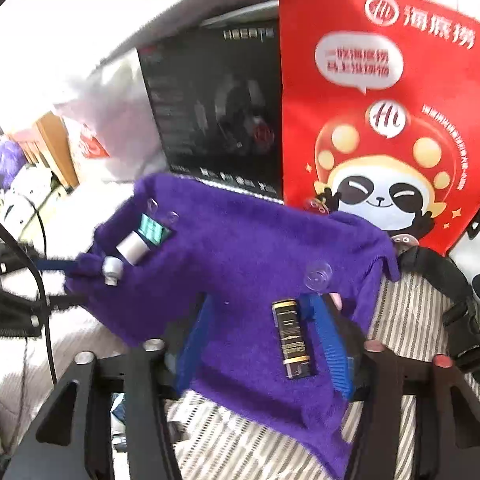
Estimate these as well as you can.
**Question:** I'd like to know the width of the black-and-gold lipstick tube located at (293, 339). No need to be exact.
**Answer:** Approximately 1 inch.

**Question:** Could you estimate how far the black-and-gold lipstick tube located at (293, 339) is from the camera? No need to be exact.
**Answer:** Approximately 8 inches.

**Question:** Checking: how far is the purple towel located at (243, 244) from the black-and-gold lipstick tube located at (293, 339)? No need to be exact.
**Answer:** Approximately 5 inches.

